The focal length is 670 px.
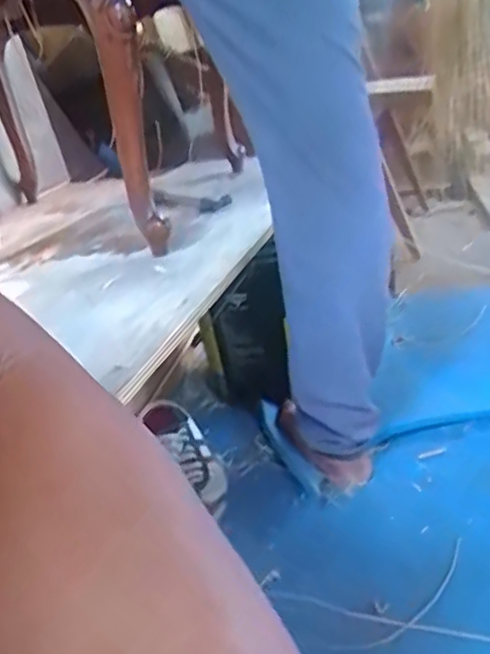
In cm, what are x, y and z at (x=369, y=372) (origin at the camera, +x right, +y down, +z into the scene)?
(16.1, 5.9, 87.0)

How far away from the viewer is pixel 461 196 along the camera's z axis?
76.00 inches

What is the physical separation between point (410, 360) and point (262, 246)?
548 millimetres

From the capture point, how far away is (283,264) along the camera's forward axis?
0.831 meters

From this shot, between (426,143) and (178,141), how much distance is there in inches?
31.99

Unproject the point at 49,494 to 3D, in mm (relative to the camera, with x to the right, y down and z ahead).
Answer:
(-49, 42, 173)

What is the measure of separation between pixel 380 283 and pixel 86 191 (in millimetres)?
977

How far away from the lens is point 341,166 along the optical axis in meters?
0.783

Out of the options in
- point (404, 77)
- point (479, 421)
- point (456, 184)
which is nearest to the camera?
point (479, 421)

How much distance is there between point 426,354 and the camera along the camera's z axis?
51.31 inches

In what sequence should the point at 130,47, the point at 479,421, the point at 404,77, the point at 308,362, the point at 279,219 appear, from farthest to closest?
1. the point at 404,77
2. the point at 479,421
3. the point at 308,362
4. the point at 279,219
5. the point at 130,47

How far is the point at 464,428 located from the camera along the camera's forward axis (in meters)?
0.983

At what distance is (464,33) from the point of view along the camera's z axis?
1576 millimetres

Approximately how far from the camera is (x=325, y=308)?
82.8 centimetres

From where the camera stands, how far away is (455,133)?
6.155ft

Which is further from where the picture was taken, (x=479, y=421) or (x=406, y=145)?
(x=406, y=145)

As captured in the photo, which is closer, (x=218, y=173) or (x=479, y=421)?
(x=479, y=421)

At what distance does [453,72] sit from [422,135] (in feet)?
0.912

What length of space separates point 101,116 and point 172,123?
0.189 metres

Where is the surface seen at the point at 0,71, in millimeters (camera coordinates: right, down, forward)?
(-457, -477, 1250)

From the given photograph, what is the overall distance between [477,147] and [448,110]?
0.188 m

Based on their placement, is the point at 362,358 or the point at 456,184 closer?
the point at 362,358

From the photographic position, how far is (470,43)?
154.6 cm
